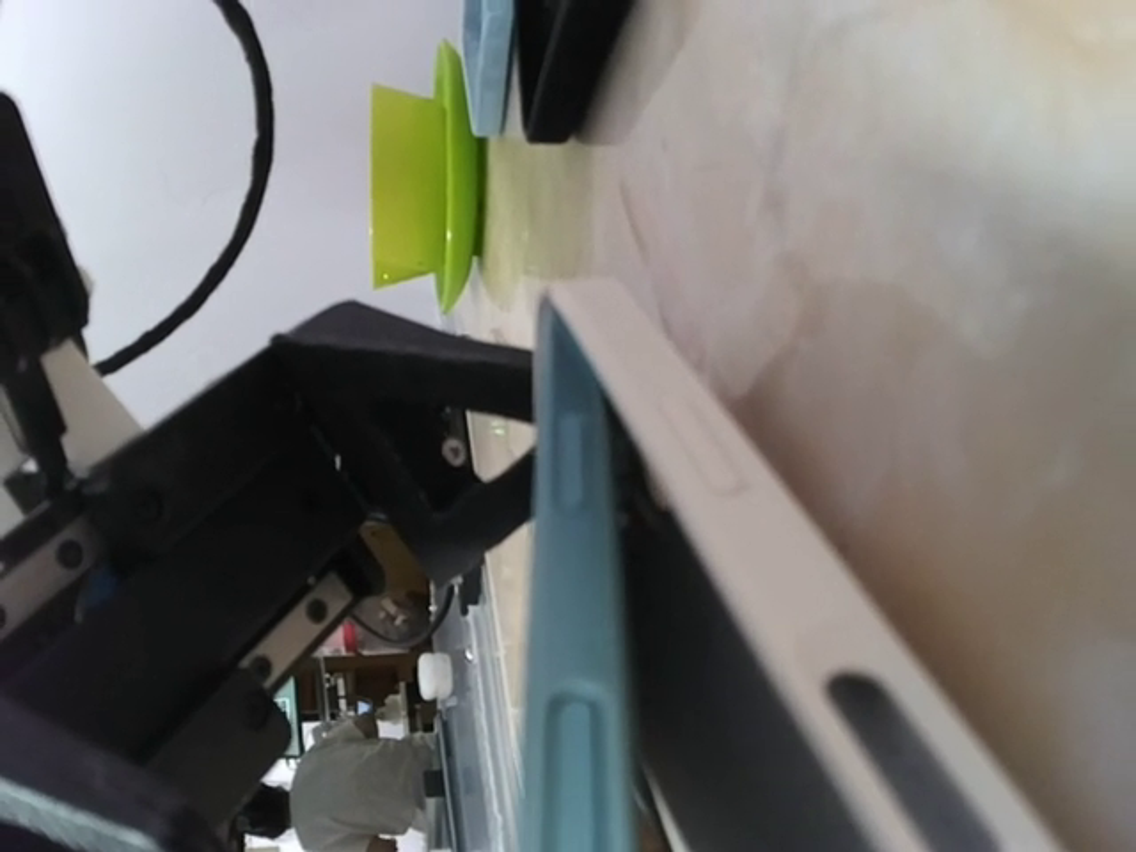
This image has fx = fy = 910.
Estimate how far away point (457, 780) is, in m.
0.780
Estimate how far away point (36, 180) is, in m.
0.148
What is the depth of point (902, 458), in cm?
9.2
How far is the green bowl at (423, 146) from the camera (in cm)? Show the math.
Physical size ≈ 5.4 cm
Edge pixels: (371, 177), (480, 177)
Apparent size = 480 - 371 = 109 px
Depth = focal length · physical size / apparent size = 910 · 5.4 / 109 = 45.1 cm
